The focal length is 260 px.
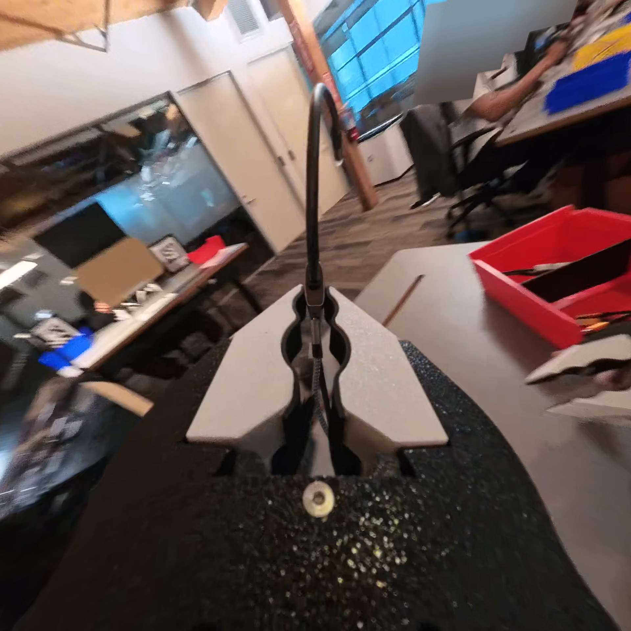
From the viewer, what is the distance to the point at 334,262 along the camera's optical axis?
3055 millimetres

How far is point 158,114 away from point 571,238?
4294 mm

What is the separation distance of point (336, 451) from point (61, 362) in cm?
172.8

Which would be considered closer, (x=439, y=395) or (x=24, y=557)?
(x=439, y=395)

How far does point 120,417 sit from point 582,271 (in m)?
0.776

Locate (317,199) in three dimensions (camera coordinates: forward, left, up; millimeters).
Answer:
(113, -1, 49)

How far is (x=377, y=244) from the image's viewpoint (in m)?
2.853

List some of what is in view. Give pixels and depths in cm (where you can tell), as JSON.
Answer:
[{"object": "grey tabletop", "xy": [478, 358], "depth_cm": 50.4}, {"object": "usb-c cable", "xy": [312, 191]}]

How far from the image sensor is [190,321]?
1.722m

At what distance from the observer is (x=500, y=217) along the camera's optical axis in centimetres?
209.7

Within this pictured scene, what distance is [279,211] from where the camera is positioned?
4.407 meters

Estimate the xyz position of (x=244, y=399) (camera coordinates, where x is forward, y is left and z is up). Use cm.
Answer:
(7.3, 2.0, -2.3)

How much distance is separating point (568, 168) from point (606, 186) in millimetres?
216

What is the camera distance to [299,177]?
4512mm

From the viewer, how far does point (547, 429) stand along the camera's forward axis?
0.372 metres

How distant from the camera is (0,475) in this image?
0.992ft

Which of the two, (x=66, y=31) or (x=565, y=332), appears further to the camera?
(x=66, y=31)

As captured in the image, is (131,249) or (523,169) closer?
(131,249)
